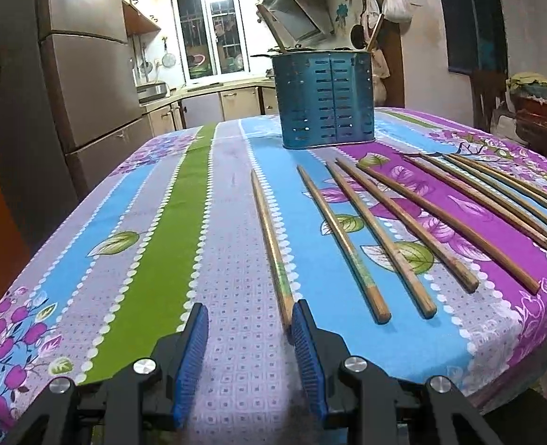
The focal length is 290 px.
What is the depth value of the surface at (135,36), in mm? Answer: ~2513 mm
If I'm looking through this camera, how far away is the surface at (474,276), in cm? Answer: ~13.4 cm
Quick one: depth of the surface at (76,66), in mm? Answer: ~584 mm
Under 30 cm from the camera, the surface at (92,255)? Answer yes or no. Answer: Yes
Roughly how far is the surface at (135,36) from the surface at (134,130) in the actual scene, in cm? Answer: ~253.5 cm
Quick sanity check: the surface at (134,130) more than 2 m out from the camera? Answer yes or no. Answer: No
